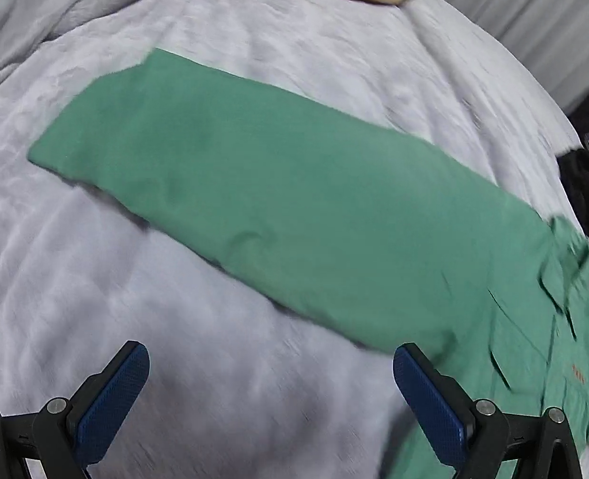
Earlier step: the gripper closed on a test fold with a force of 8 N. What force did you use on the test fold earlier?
I used a force of 8 N on the test fold.
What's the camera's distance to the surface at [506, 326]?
232 millimeters.
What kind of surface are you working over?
A soft, rumpled fabric cover
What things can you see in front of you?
I can see a green garment lying on a rumpled greyish-lilac cover, with my gripper's dark fingers and blue pads at the bottom edge.
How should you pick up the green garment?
Pinch a fold or edge of the fabric gently and lift slowly, so that the cover underneath isn't pulled up too.
